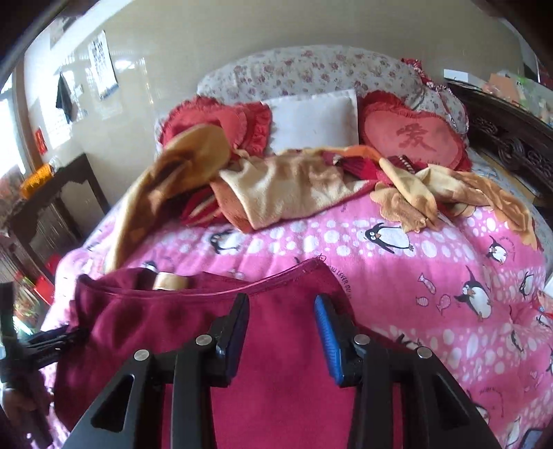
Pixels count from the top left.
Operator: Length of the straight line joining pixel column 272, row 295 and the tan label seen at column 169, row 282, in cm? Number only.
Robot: 10.6
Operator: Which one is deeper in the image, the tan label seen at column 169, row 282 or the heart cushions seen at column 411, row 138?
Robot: heart cushions
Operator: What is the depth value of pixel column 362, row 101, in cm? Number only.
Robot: 56.2
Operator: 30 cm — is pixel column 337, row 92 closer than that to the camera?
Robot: Nope
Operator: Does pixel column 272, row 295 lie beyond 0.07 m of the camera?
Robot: Yep
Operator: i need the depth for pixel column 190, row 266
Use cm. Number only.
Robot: 23.0
